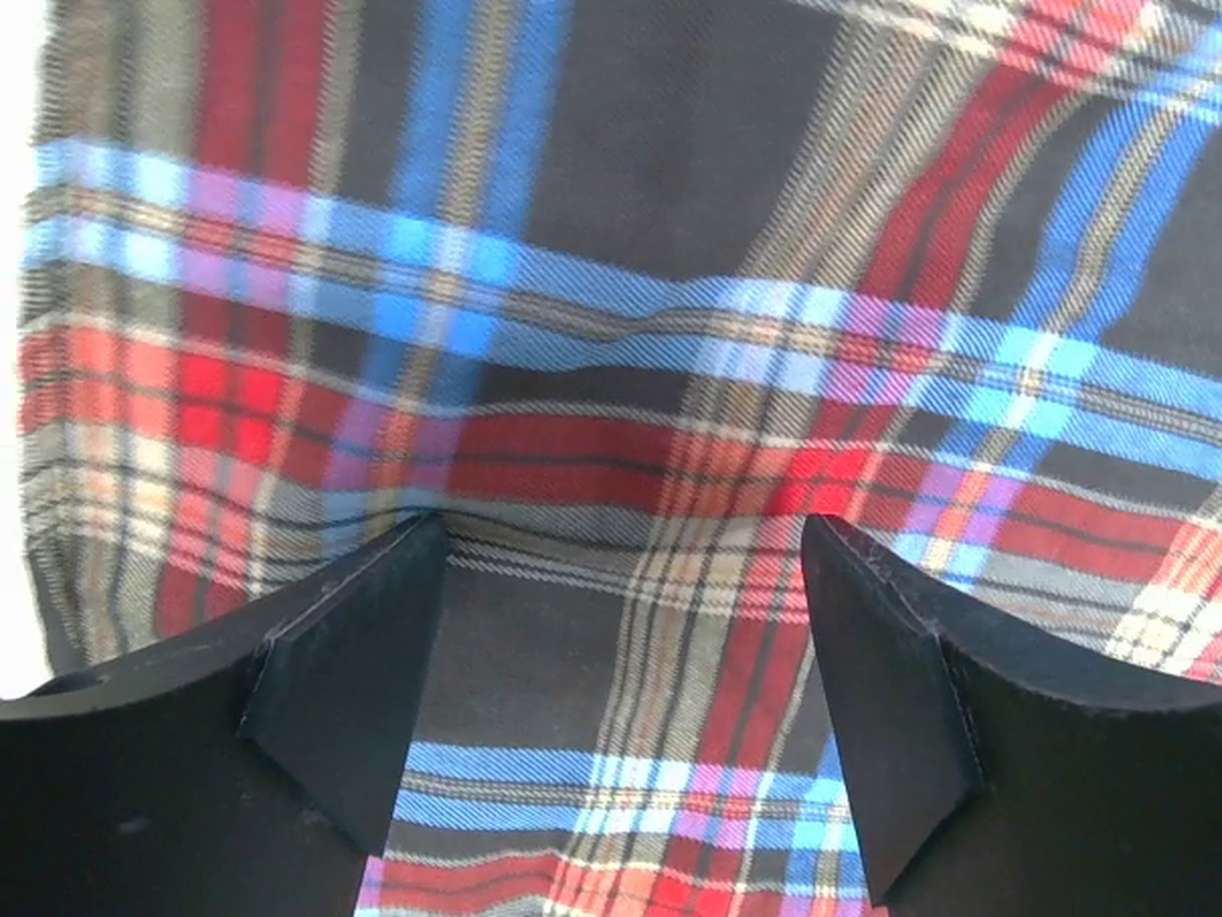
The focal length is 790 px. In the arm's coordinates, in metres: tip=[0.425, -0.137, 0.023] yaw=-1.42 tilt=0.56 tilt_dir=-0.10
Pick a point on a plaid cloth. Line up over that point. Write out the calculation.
Plaid cloth: at (632, 258)
Spot straight below the gripper: (619, 518)
Gap right in the image: about 0.003 m
Gap up in the image: about 0.049 m
Image right, in the arm's axes = (cos(yaw), sin(yaw)) = (cos(-1.42), sin(-1.42)) = (0.150, -0.989)
Image up, in the arm's axes = (-sin(yaw), cos(yaw)) = (0.989, 0.150)
Move = gap right * image right + gap up * image up = 0.003 * (0.150, -0.989) + 0.049 * (0.989, 0.150) = (0.049, 0.004) m
Goal = tip + move = (0.425, -0.137) + (0.049, 0.004) = (0.474, -0.133) m
Length of the move = sqrt(0.049^2 + 0.004^2) = 0.049 m
Lined up before the move (within 0.02 m)? 0.049 >= 0.02, so no
